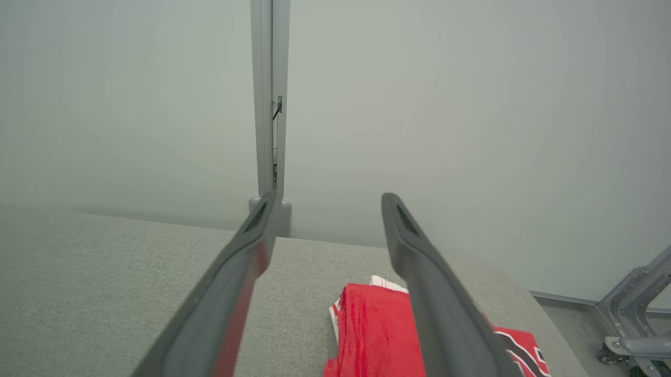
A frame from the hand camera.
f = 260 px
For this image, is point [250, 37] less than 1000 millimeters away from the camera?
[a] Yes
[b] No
a
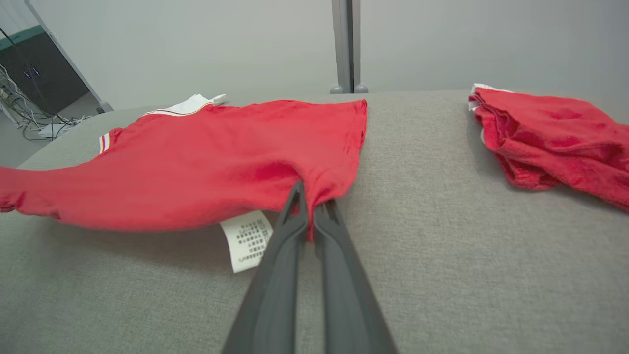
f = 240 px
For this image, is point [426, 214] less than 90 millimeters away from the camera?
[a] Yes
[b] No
b
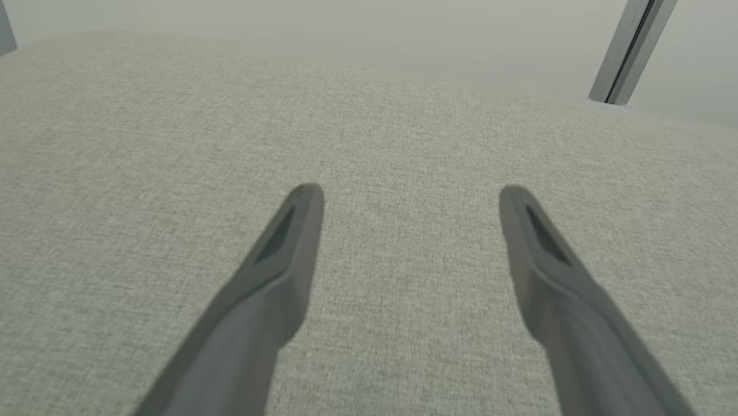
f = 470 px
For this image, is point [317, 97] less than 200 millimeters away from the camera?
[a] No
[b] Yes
a
